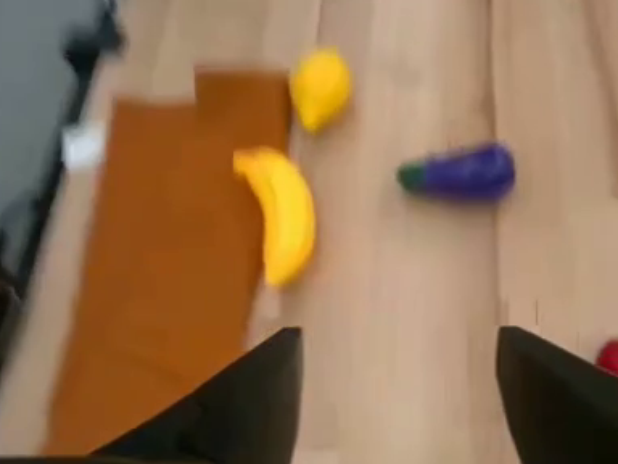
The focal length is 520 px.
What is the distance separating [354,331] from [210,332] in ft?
0.307

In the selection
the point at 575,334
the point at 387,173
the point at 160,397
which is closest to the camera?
the point at 575,334

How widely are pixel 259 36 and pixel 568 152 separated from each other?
26.7 cm

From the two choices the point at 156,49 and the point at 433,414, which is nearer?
the point at 433,414

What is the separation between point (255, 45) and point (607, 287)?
1.079 ft

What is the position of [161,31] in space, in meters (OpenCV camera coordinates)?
(-0.129, -0.177, 0.484)

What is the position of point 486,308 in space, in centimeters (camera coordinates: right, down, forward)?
(10.8, 4.6, 30.5)

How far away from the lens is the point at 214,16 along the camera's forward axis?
18.66 inches

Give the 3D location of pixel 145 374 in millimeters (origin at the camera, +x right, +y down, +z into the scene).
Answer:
(-103, 91, 337)

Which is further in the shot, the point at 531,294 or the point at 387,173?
the point at 387,173

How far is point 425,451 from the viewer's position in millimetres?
282

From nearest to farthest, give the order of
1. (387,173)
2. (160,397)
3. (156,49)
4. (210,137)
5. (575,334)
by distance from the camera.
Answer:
(575,334)
(160,397)
(387,173)
(210,137)
(156,49)

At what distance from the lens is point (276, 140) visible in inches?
15.37

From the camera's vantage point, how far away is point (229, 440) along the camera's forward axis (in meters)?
0.062

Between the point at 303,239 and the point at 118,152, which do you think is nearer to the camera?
the point at 303,239

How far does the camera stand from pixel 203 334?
34.0 cm

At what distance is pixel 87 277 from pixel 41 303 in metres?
0.042

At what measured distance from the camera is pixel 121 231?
399 millimetres

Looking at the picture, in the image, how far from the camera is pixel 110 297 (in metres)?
0.377

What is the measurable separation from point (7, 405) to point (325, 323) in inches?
9.11

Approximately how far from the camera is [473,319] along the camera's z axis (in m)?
0.305

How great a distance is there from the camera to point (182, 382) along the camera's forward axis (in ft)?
1.079

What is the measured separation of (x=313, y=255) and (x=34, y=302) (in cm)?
21.2
